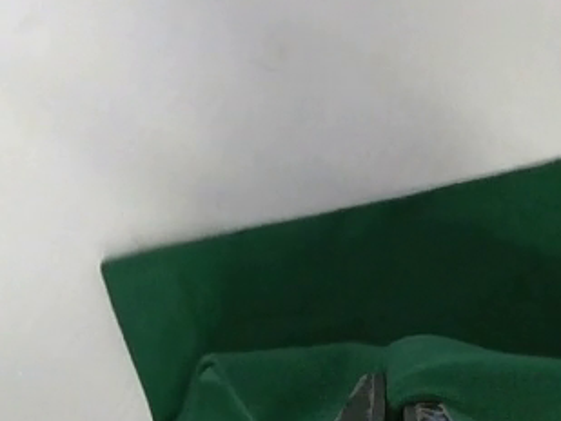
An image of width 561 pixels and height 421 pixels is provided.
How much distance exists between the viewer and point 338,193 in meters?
0.200

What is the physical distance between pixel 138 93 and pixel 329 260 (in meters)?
0.068

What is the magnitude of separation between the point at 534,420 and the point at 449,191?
66 mm

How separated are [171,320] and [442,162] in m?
0.087

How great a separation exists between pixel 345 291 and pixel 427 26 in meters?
0.074

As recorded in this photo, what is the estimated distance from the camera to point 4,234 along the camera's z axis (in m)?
0.215

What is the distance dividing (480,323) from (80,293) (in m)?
0.114

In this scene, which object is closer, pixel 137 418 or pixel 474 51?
pixel 474 51

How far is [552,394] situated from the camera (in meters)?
0.177

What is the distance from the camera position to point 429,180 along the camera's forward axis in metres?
0.196

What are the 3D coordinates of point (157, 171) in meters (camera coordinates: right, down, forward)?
(-0.033, -0.010, 0.207)

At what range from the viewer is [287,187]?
0.202 m

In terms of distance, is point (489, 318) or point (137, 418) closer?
point (489, 318)

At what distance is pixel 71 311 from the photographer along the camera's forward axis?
215 mm

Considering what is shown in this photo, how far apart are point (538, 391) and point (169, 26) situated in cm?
13.8

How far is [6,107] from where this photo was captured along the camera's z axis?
212 millimetres

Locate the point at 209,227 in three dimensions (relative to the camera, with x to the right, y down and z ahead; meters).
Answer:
(-0.019, 0.005, 0.206)

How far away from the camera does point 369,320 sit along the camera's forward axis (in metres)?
0.194

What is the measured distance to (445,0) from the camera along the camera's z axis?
0.630ft

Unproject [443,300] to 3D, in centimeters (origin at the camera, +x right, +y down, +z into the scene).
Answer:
(4.5, 2.4, 19.1)
